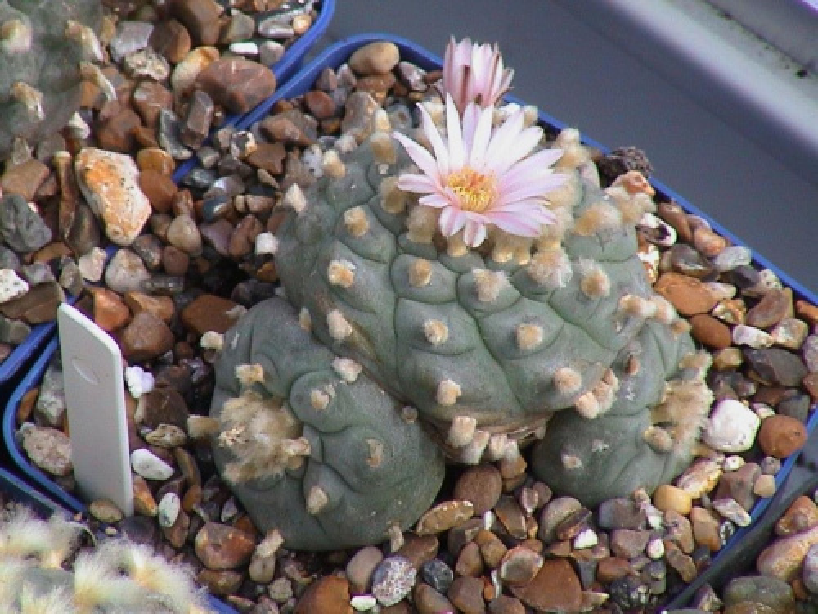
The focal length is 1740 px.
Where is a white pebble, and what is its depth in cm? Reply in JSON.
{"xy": [732, 426], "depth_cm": 36.8}
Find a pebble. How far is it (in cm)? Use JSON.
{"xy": [113, 192], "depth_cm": 38.0}
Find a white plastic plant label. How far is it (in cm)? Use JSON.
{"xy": [95, 410], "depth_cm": 32.6}
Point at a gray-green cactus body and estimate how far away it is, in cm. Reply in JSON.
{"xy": [467, 303], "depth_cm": 32.0}
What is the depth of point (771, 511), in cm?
36.1
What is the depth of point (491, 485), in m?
0.355
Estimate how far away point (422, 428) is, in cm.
34.1
